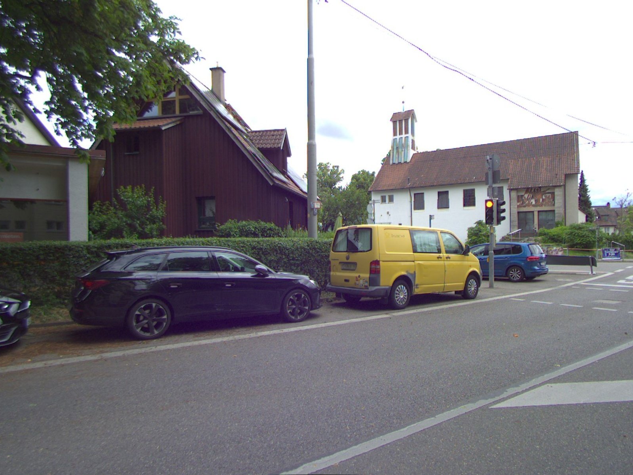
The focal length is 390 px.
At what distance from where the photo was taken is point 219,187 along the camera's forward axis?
1641 cm

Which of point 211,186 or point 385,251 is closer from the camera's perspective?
point 385,251

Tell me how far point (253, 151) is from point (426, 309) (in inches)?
398

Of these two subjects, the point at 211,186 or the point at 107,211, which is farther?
the point at 211,186

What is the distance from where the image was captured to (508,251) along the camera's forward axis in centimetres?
1605

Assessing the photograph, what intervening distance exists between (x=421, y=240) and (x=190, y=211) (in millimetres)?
10568

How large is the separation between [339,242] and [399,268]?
5.49ft

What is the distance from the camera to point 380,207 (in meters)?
55.9

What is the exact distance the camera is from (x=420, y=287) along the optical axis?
971cm

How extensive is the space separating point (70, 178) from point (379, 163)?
5164 centimetres

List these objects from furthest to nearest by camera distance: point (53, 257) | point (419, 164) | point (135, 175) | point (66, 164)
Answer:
point (419, 164) > point (135, 175) > point (66, 164) > point (53, 257)

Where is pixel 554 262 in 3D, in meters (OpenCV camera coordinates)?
(14.64, 1.45, 23.78)

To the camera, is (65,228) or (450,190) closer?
(65,228)

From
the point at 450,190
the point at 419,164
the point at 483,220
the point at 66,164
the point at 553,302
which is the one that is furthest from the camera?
the point at 419,164

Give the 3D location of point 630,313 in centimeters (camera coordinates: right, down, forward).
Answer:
(658, 153, 810)

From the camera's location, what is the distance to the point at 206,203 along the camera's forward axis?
2158cm

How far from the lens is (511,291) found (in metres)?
11.6

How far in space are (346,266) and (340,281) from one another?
0.39 meters

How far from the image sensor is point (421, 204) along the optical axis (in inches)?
2080

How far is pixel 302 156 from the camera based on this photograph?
13.1 meters

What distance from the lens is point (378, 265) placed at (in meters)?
8.82

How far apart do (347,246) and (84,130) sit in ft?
21.5

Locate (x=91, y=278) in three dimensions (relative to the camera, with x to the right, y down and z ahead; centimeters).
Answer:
(-339, 59, 588)
